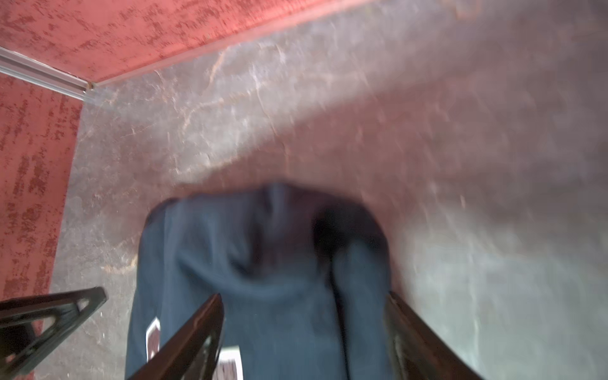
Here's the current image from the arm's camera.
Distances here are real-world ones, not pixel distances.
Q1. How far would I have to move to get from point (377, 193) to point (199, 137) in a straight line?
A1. 222 mm.

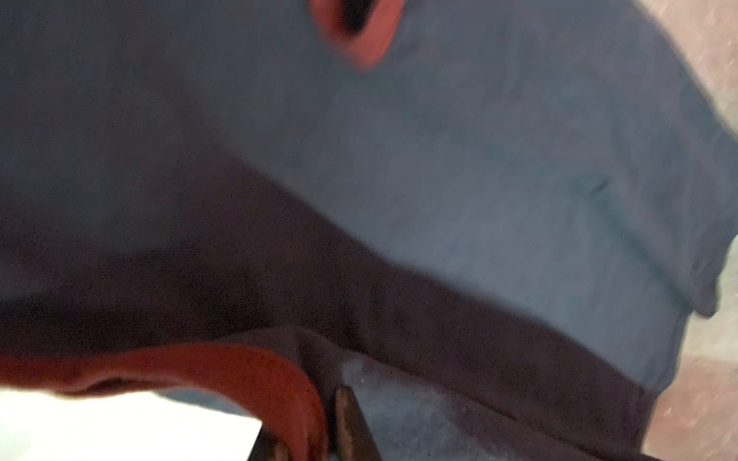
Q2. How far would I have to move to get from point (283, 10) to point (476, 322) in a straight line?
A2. 184 mm.

